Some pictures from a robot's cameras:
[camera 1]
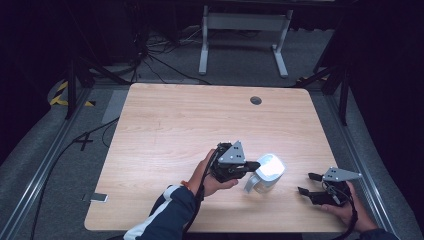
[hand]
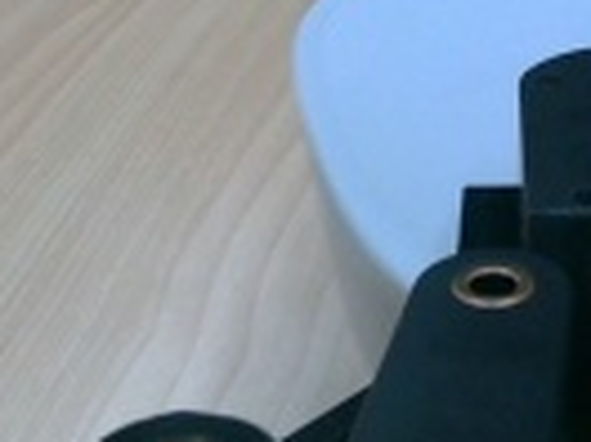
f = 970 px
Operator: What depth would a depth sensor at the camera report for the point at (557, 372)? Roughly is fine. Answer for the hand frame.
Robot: The depth is 7 centimeters.
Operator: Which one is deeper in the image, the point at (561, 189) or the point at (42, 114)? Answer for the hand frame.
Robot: The farther one is the point at (42, 114).
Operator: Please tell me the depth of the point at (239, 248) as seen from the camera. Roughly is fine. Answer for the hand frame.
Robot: Roughly 29 centimeters from the viewpoint.
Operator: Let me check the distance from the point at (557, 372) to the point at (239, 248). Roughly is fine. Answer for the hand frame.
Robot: approx 23 centimeters
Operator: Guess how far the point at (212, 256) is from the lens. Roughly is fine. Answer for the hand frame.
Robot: I'd say 29 centimeters.
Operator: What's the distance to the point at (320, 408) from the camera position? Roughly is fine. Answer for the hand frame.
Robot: It's 25 centimeters away.
